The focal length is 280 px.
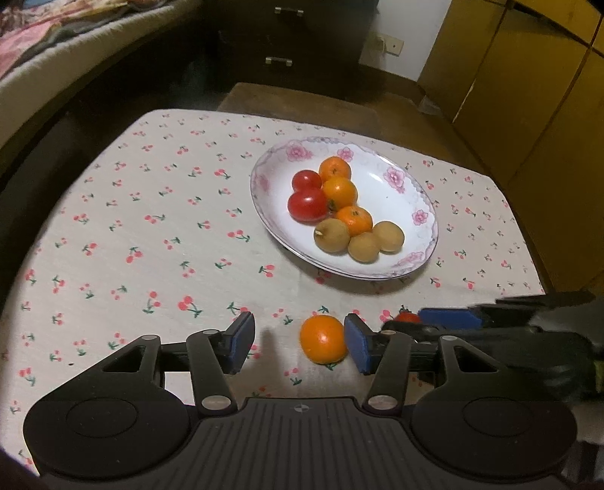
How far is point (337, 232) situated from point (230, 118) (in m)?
0.248

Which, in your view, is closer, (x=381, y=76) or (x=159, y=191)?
(x=159, y=191)

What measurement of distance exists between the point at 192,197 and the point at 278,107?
0.852 ft

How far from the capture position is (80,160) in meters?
0.291

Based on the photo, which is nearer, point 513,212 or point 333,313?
point 333,313

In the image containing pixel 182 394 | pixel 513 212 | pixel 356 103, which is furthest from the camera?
pixel 356 103

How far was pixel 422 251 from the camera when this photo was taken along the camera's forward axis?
23.9 cm

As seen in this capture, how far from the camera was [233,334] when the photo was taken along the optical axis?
0.359ft

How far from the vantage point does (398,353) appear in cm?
8.6

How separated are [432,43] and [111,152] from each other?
4.890 ft

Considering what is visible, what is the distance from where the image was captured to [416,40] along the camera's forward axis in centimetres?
101.8

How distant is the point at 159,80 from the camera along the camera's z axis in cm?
52.2

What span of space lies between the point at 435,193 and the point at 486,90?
83.2 cm

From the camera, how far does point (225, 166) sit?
29.8cm

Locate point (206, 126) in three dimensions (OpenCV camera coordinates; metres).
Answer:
(-0.128, -0.172, 0.337)

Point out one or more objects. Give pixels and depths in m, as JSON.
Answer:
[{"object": "loose orange", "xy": [323, 338], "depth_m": 0.180}, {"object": "dark drawer cabinet", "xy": [286, 38], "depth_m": 0.757}]

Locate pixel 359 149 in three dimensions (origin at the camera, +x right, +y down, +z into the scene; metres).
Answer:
(0.069, -0.125, 0.314)

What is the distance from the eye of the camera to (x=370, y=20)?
27.47 inches
